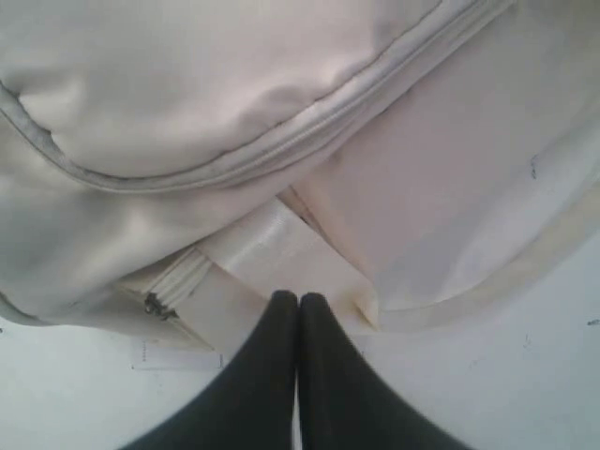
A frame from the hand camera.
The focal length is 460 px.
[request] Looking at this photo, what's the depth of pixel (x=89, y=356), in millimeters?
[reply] Pixel (x=89, y=356) has a depth from the camera of 345 mm.
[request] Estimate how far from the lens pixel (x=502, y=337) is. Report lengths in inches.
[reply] In camera coordinates, pixel (x=502, y=337) has a depth of 11.9 in.
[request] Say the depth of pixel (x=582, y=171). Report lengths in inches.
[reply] In camera coordinates, pixel (x=582, y=171) has a depth of 11.9 in.
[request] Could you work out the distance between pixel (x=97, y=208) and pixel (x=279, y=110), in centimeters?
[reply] A string stretched from pixel (x=97, y=208) to pixel (x=279, y=110) would measure 7.7 cm.
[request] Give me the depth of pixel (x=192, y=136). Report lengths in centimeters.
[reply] Looking through the camera, pixel (x=192, y=136) is about 16.3 cm away.
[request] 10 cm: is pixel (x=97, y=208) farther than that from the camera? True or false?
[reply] true
